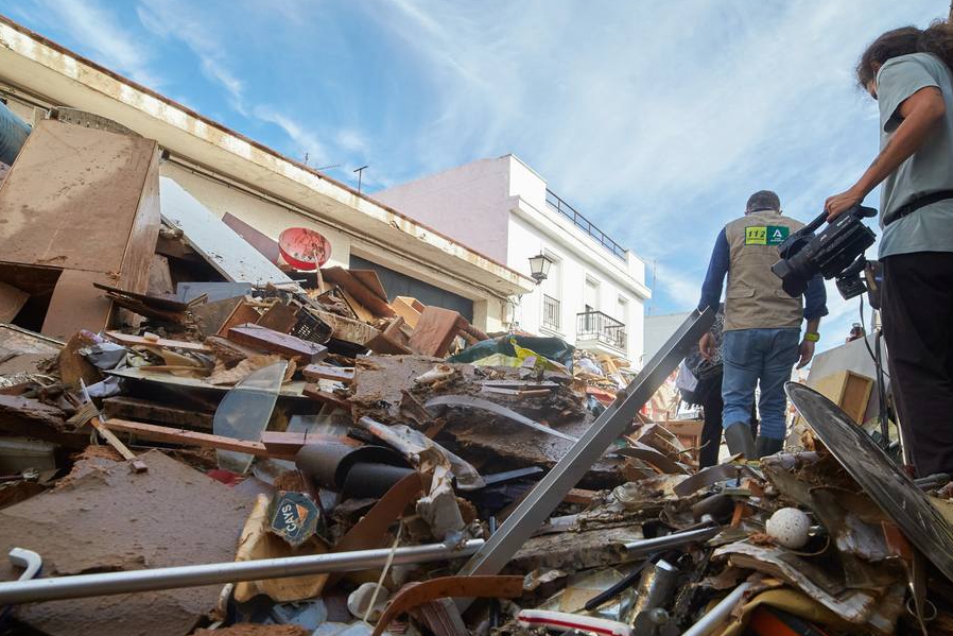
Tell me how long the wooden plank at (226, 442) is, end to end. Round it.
0.7 meters
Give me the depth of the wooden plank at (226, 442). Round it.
1.7 meters
